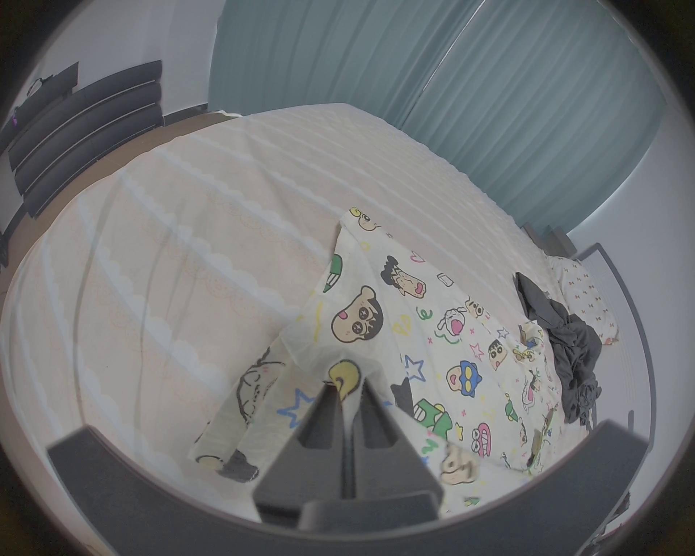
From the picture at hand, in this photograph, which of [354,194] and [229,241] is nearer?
[229,241]

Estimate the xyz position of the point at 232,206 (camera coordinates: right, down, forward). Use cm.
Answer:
(-13.1, -8.2, 18.7)

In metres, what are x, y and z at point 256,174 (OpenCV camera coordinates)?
(-0.128, -0.147, 0.229)

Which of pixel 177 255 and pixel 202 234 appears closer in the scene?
pixel 177 255

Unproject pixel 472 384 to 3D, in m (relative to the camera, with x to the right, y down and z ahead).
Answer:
(0.147, 0.124, 0.175)

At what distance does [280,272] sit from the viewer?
0.171 meters

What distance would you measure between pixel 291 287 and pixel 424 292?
152mm

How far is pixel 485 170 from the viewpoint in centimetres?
100.1

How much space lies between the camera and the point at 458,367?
7.06 inches

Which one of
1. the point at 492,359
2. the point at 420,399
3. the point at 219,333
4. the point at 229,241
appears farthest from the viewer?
the point at 492,359

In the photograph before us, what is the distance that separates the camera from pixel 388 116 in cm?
95.7

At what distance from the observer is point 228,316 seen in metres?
0.132

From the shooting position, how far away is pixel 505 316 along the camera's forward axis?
0.294m

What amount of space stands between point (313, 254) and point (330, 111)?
0.730 meters

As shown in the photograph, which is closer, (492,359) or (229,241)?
(229,241)

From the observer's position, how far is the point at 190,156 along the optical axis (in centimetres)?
20.4

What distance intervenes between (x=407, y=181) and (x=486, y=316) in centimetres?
34.4

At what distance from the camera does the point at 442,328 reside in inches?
7.83

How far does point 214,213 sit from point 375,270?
189 millimetres

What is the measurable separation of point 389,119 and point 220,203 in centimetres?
129.8

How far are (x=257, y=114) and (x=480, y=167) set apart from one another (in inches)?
53.43

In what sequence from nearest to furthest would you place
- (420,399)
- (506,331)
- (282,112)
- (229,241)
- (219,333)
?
(219,333) < (420,399) < (229,241) < (506,331) < (282,112)

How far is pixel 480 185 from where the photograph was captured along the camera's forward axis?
3.575 ft
